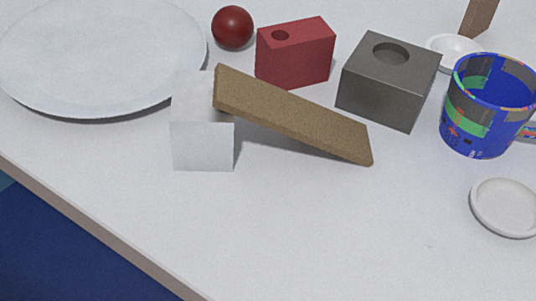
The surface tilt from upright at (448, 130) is 6 deg.
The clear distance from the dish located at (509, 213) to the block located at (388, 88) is 7.3 centimetres.
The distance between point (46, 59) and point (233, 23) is 18.1 centimetres.
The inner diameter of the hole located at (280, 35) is 1.6 centimetres.
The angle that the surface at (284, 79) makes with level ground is 90 deg.
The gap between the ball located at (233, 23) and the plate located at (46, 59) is 0.7 centimetres.
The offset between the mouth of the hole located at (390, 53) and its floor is 0.9 centimetres.
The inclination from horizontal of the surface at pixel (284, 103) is 26 deg.
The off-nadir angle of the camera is 43 deg.
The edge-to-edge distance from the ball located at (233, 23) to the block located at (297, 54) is 3.0 centimetres.
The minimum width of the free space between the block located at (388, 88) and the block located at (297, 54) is 1.9 centimetres.
